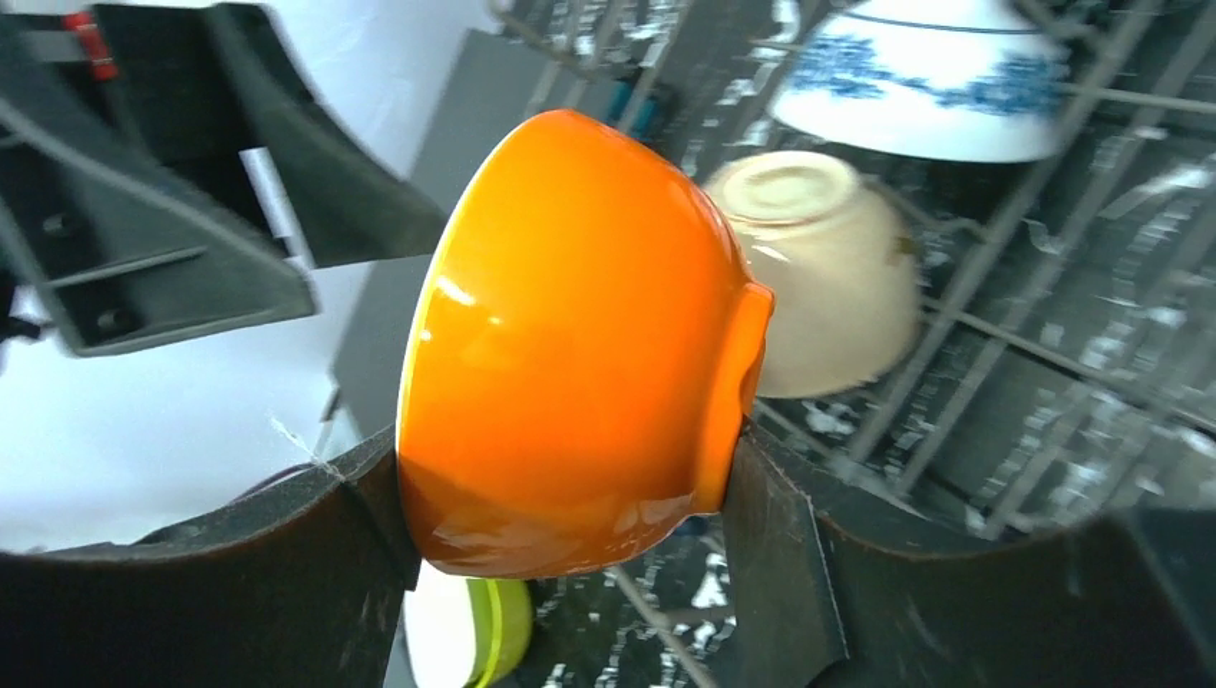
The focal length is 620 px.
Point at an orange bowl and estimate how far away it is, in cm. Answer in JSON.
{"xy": [584, 351], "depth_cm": 10.9}
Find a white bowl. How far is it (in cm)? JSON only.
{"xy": [922, 79], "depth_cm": 22.6}
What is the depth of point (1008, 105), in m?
0.226
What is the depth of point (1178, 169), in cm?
26.1
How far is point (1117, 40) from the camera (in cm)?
28.0
